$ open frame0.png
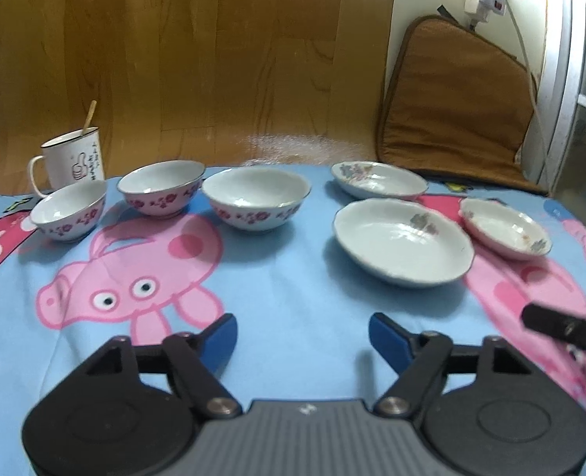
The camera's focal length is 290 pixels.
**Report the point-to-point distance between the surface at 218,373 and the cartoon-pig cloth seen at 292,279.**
approximately 3.4 inches

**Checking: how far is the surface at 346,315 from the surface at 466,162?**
approximately 17.6 inches

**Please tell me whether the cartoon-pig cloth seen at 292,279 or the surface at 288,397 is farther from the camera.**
the cartoon-pig cloth seen at 292,279

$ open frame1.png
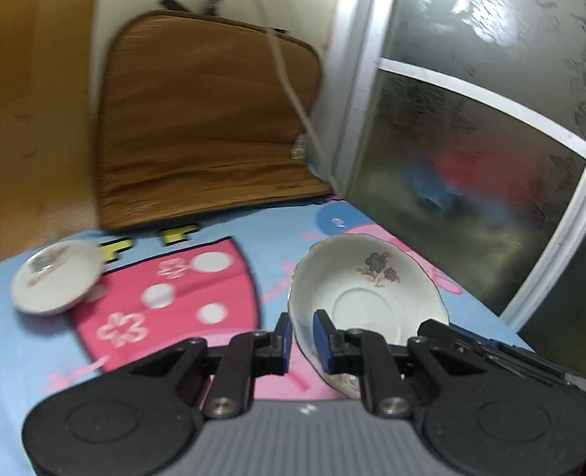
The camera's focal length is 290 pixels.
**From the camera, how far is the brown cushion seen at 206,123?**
approximately 15.7 inches

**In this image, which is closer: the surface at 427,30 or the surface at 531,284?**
the surface at 531,284

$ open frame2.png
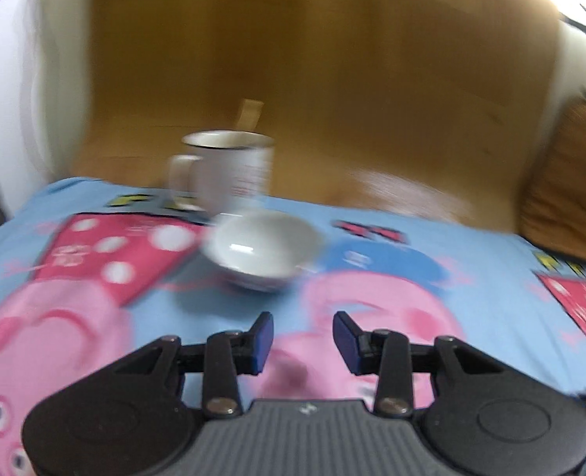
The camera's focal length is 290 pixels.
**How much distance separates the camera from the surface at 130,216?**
approximately 11.3 inches

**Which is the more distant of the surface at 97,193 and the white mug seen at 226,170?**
the surface at 97,193

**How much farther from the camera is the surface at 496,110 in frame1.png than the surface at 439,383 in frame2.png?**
10.1 inches

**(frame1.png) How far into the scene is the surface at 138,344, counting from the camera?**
approximately 7.8 inches

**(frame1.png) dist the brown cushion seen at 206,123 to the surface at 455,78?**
approximately 15.4 inches

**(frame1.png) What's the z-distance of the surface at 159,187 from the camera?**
approximately 15.3 inches

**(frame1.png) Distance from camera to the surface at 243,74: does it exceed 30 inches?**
no

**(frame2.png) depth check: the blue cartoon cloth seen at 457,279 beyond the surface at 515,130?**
no

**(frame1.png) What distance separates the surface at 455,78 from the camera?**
approximately 14.1 inches

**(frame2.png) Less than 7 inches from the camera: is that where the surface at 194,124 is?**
no

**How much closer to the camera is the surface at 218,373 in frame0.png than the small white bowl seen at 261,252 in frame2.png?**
4.2 inches

